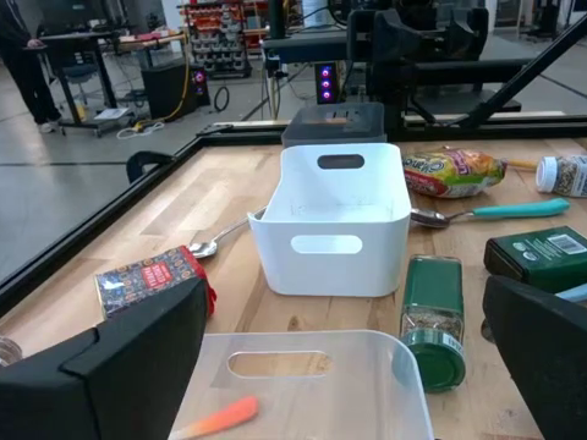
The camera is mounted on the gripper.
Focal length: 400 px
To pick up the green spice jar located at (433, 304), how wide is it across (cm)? About 4.1 cm
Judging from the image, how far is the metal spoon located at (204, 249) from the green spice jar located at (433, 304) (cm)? About 25.0 cm
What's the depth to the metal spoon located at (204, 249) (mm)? About 424 mm
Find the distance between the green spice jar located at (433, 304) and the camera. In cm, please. About 27.6 cm
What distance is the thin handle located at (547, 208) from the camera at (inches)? About 17.5 in
